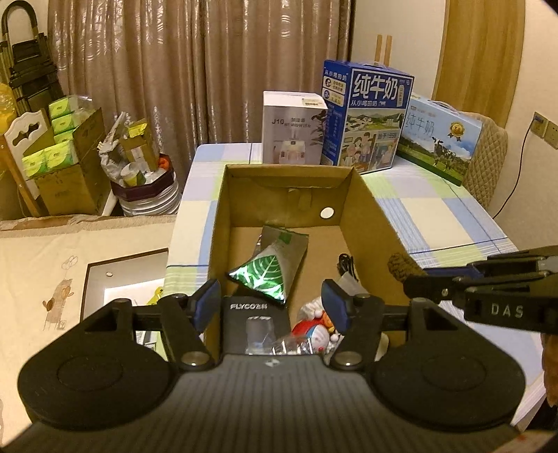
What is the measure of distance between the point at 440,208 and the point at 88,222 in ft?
3.965

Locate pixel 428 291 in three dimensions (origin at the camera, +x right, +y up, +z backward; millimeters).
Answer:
(115, -52, -161)

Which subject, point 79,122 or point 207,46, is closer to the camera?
point 79,122

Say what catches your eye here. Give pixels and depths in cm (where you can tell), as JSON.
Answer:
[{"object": "open cardboard box", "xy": [371, 208], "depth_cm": 35.3}, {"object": "green leaf-print pouch", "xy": [275, 268], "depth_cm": 33.1}, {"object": "black cable", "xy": [346, 264]}, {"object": "full bin", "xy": [139, 174], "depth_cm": 96.4}, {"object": "blue-and-red cartoon toy", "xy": [315, 330], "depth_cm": 26.8}, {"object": "cream quilt", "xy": [52, 278], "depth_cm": 64.1}]

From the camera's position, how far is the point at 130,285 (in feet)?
2.153

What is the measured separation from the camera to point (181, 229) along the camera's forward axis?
1.528 feet

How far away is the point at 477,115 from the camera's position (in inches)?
27.54

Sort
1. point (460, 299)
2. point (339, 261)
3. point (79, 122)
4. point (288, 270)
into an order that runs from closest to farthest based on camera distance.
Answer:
point (460, 299), point (288, 270), point (339, 261), point (79, 122)

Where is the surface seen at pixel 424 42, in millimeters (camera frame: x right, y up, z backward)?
(547, 641, -645)

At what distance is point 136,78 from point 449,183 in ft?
5.461

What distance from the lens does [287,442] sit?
0.035m

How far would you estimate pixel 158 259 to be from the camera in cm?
64.3

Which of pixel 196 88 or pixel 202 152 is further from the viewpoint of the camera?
pixel 196 88

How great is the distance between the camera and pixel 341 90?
0.483 m

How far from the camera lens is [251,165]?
15.71 inches

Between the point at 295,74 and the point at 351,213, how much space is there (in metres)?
1.246

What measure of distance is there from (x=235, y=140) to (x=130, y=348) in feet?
5.404

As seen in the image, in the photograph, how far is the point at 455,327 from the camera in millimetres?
64
